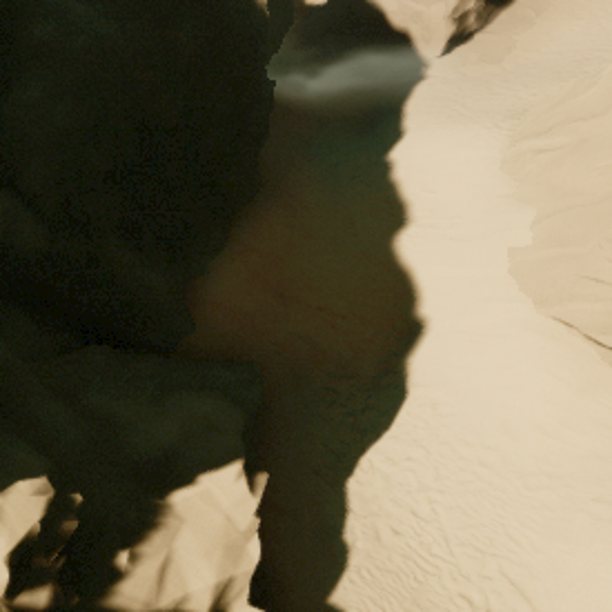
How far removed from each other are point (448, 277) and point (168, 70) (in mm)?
10884

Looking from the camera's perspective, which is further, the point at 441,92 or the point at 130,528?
the point at 441,92

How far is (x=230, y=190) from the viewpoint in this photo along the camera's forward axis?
24.8m

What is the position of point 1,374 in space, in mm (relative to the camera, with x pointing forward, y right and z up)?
(15444, -7054, -1599)

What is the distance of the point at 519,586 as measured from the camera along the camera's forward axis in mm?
16839

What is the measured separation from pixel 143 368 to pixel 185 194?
24.2 feet

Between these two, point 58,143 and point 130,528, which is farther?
point 58,143

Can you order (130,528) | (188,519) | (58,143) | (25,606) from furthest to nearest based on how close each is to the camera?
1. (58,143)
2. (188,519)
3. (130,528)
4. (25,606)

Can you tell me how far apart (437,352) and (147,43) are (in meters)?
12.9

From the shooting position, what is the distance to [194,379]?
18588 mm

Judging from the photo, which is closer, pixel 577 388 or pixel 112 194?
pixel 577 388

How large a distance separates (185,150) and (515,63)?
57.0 ft

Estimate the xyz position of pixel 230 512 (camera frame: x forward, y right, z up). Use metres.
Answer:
(14.95, -1.67, -4.41)

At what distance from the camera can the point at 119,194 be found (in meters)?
22.1

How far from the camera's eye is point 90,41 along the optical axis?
21202 millimetres

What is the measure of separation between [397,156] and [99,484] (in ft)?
63.0

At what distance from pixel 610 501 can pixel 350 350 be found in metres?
8.20

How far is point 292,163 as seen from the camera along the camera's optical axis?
2848 centimetres

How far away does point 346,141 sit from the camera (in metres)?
30.9

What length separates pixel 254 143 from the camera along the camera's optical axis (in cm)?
2529

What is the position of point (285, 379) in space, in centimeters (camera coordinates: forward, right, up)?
(2194, -74, -227)

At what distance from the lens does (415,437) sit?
2010cm

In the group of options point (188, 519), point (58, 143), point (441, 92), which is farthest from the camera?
point (441, 92)
